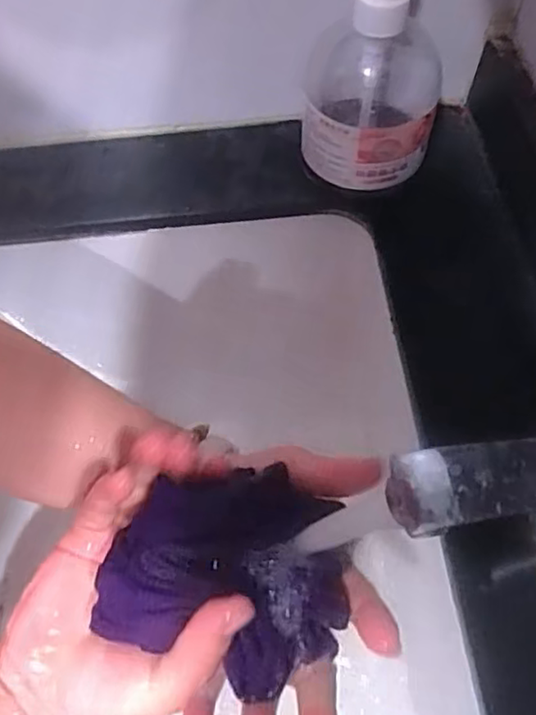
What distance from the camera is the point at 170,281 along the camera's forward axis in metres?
0.47

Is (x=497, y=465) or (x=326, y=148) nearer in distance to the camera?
(x=497, y=465)

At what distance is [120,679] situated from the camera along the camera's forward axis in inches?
10.60

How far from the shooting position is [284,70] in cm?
42.2

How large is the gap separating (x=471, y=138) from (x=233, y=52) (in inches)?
6.89

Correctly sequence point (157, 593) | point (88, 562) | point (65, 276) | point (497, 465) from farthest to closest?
1. point (65, 276)
2. point (88, 562)
3. point (157, 593)
4. point (497, 465)

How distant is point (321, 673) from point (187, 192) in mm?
294

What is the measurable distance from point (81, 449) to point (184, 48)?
0.908 ft

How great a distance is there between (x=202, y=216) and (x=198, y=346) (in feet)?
0.37

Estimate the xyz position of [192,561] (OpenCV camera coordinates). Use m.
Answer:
(-0.032, 0.081, 0.268)

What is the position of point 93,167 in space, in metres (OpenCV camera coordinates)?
(-0.130, -0.142, 0.446)

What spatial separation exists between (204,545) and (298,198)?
0.808ft

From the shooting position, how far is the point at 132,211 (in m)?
0.42

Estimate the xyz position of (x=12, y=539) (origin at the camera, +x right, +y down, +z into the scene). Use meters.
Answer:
(-0.168, 0.117, 0.421)

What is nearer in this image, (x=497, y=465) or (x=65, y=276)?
(x=497, y=465)

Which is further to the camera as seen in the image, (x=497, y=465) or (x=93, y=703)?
(x=93, y=703)

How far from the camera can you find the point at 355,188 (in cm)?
41.3

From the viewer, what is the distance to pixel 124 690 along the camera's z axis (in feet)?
0.88

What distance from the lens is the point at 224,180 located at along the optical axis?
430 millimetres

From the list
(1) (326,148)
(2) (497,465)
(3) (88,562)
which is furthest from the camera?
(1) (326,148)

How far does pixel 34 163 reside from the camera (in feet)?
1.48

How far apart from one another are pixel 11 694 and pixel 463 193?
369mm

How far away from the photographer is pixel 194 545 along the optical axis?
271 millimetres
